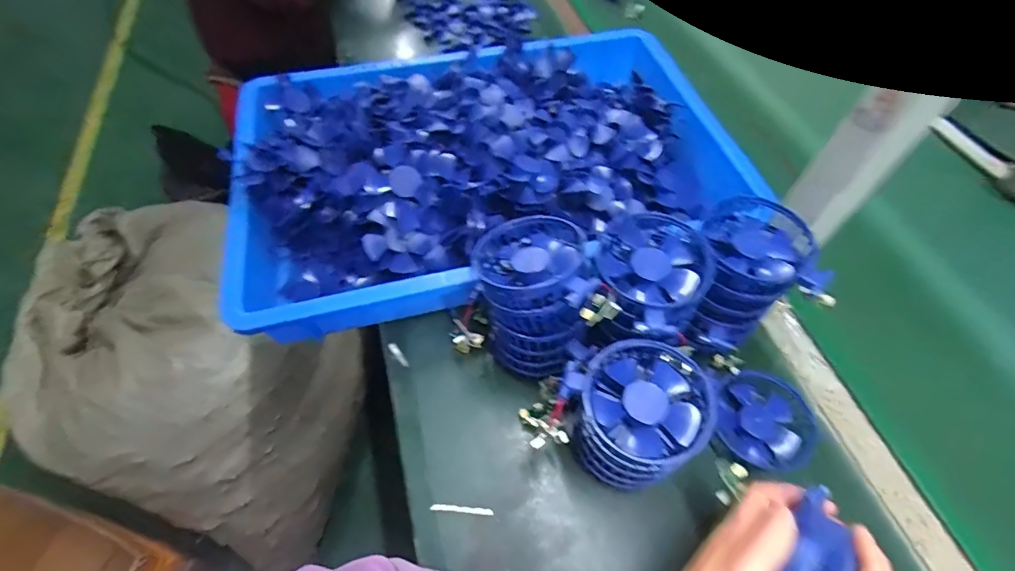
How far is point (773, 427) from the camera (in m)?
0.409
